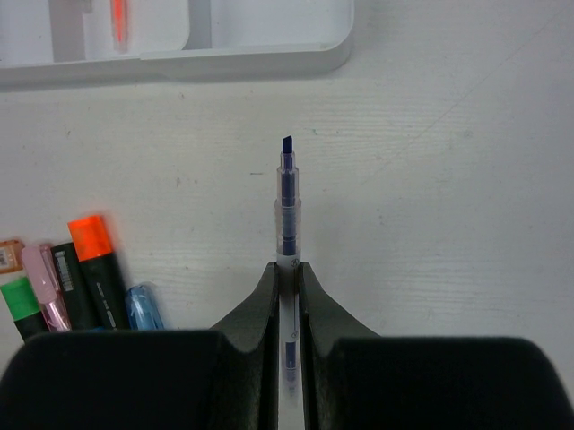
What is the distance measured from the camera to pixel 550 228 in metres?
0.239

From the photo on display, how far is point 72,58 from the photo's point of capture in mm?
255

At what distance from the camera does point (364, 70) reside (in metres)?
0.245

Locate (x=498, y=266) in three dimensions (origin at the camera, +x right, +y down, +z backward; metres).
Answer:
(0.144, 0.032, -0.247)

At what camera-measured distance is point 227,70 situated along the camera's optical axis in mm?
245

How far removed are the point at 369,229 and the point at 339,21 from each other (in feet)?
0.481

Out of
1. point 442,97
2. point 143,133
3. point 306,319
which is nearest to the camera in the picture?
point 306,319

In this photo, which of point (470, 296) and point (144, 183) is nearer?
point (470, 296)

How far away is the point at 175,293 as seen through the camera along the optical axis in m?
0.285

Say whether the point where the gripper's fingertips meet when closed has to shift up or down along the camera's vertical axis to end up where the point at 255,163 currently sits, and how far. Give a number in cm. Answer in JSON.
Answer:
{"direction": "up", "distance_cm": 6.0}

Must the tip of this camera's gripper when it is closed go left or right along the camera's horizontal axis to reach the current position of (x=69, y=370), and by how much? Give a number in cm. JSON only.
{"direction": "left", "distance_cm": 1.9}

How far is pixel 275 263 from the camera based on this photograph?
5.70 inches

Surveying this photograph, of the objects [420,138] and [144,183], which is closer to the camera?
[420,138]

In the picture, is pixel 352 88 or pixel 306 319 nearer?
pixel 306 319

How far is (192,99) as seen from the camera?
10.41 inches

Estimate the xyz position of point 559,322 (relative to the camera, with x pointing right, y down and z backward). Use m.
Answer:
(0.187, 0.072, -0.245)

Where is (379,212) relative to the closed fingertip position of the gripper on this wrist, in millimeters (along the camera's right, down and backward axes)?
(63, -24, -105)

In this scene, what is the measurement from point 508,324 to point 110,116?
0.337 metres

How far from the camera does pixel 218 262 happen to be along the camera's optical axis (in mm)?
276

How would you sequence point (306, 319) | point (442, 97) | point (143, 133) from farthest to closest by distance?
point (143, 133)
point (442, 97)
point (306, 319)

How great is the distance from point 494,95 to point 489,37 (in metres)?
0.038

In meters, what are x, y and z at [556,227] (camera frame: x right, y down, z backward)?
(0.180, 0.005, -0.239)

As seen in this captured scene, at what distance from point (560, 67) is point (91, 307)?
38.4cm

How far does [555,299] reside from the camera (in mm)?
244

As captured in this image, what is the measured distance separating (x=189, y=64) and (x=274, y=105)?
0.063m

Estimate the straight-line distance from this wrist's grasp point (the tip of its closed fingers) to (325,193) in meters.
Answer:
0.118

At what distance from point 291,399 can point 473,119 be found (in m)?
0.250
